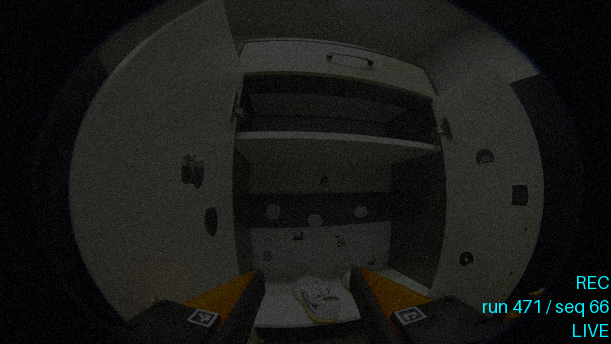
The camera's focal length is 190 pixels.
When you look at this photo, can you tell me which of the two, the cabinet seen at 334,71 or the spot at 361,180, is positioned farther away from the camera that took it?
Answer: The spot at 361,180.
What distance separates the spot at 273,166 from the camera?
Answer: 576 mm.
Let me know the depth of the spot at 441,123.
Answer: 376 mm.
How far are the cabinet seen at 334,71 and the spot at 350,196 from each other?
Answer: 438 mm.
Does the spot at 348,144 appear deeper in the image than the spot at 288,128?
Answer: No.
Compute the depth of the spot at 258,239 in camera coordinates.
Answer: 527 mm.
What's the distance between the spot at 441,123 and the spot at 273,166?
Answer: 523 mm.
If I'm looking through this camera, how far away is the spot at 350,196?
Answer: 597 mm.
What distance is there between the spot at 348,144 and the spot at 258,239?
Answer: 415 mm.
